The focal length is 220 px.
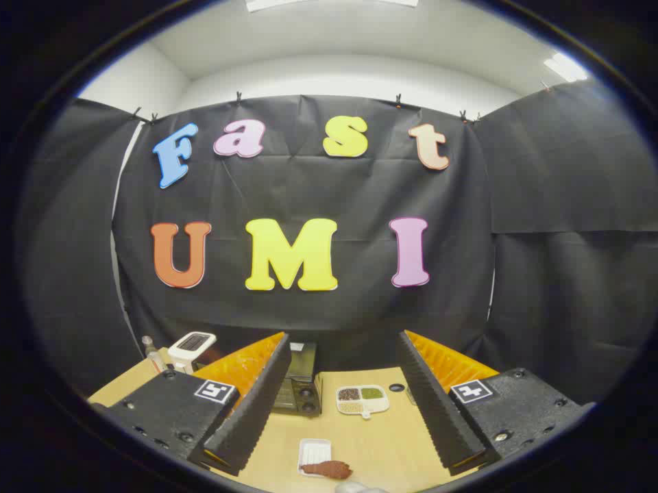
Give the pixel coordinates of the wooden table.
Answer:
[375, 446]

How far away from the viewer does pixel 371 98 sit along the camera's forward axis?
84.4cm

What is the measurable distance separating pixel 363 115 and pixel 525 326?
1291 millimetres

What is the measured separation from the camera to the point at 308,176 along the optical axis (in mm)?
853

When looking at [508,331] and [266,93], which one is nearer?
[508,331]

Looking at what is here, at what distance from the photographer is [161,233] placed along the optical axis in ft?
2.543

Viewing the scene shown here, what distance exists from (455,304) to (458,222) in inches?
16.21

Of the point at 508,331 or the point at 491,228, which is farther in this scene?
the point at 491,228

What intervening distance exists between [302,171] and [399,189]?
405 mm

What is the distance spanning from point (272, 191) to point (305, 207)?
0.511 ft

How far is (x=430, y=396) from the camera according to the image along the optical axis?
2.70 inches

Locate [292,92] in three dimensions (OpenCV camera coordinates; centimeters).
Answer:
(-20.7, -88.8, 82.4)

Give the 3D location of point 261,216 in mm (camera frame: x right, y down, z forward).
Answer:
(-269, -138, 842)

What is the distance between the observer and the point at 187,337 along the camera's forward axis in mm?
655

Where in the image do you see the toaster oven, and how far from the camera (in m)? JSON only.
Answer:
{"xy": [300, 383], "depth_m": 0.418}

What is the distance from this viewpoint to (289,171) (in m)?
0.846

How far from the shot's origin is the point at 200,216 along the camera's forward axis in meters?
0.806

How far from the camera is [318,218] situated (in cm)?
85.5
